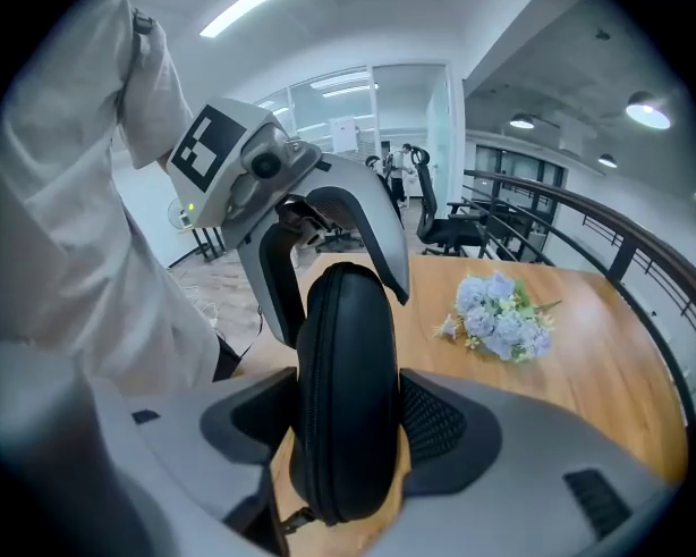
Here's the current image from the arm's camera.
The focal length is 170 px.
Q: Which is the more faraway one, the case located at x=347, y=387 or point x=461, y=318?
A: Point x=461, y=318.
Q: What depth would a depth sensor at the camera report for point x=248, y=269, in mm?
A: 119 mm.
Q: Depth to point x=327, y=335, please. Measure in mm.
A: 93 mm.
